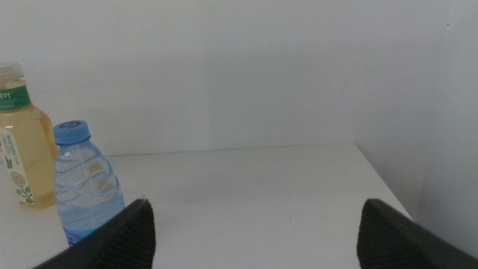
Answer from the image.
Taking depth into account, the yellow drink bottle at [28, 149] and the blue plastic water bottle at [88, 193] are 18.9cm apart.
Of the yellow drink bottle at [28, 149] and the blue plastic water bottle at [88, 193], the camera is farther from the yellow drink bottle.
